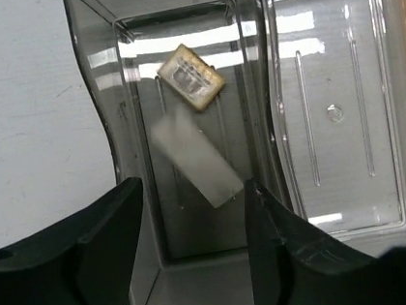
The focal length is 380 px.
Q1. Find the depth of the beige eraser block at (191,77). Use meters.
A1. 0.207 meters.

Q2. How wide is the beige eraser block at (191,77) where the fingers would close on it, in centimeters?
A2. 2.3 centimeters.

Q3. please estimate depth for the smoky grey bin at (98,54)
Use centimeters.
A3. 17.6 centimeters.

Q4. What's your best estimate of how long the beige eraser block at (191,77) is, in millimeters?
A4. 32 millimeters.

